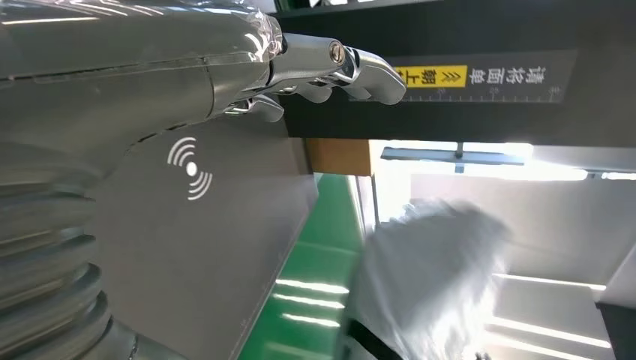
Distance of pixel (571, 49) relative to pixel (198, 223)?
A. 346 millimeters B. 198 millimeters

A.

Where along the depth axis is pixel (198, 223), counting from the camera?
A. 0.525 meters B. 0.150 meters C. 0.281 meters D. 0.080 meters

C.

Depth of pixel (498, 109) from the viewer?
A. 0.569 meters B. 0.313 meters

B.

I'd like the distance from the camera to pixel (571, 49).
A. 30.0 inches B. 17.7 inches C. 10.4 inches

C.

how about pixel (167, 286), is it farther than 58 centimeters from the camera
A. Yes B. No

B.

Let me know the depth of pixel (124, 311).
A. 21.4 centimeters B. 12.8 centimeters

A.

